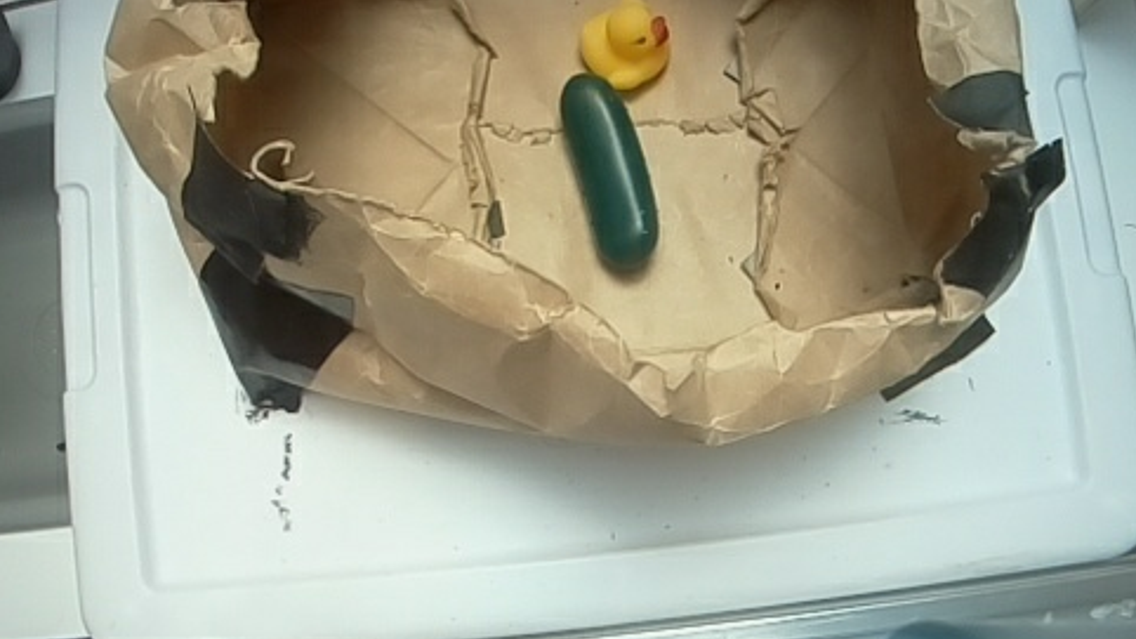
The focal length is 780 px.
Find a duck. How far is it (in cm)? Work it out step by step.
Pixel: (623, 43)
Opposite edges: (598, 15), (658, 75)
Apparent span = sqrt((658 - 598)^2 + (75 - 15)^2) = 85 px
Physical span: about 3.3 cm
Distance = focal length * physical span / apparent span = 780 * 3.3 / 85 = 30.3 cm
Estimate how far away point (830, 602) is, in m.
0.29
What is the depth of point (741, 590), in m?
0.28
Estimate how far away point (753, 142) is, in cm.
30.0
